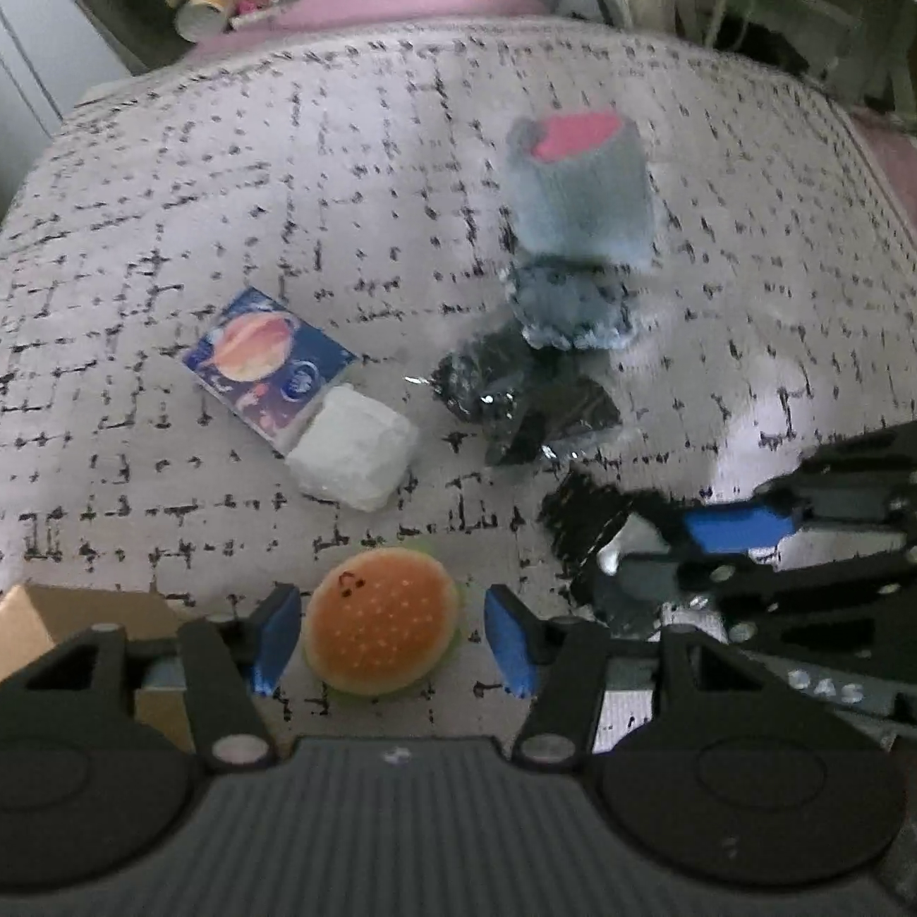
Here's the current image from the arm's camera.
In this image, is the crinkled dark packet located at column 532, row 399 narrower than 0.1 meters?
Yes.
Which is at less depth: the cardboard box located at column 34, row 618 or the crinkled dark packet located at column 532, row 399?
cardboard box
